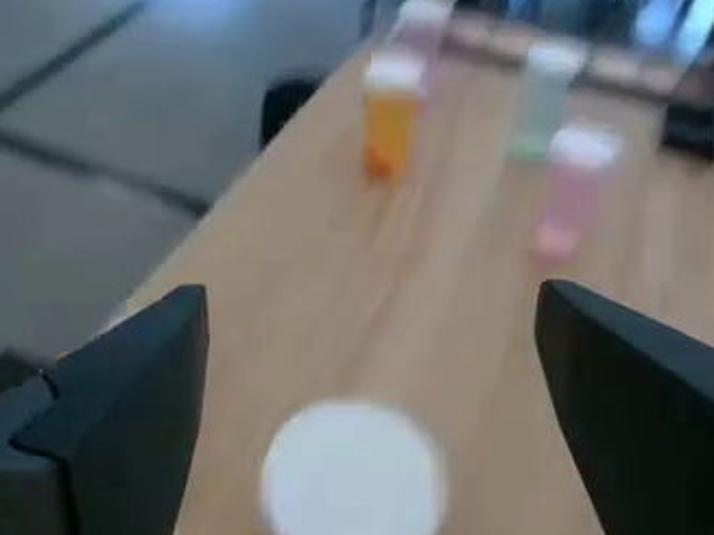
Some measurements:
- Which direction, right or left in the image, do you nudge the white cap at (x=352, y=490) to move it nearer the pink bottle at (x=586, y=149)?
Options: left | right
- right
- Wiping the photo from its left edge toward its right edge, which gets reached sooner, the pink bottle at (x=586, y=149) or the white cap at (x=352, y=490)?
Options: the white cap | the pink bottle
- the white cap
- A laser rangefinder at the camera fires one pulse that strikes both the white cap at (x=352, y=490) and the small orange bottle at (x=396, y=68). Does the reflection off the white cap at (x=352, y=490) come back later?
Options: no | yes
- no
